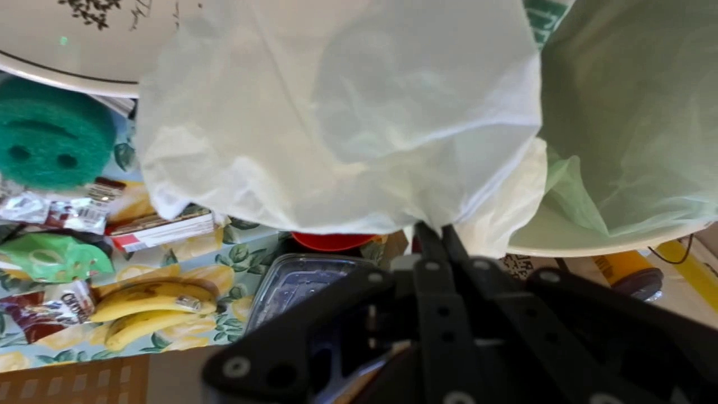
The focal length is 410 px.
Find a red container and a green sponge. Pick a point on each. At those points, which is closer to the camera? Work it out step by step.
Red container: pixel (327, 243), depth ≈ 48.5 cm
Green sponge: pixel (56, 124), depth ≈ 33.2 cm
Compare the depths: 33.2 < 48.5
Closer: green sponge
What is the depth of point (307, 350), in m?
0.093
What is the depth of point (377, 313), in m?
0.119
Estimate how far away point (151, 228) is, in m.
0.463
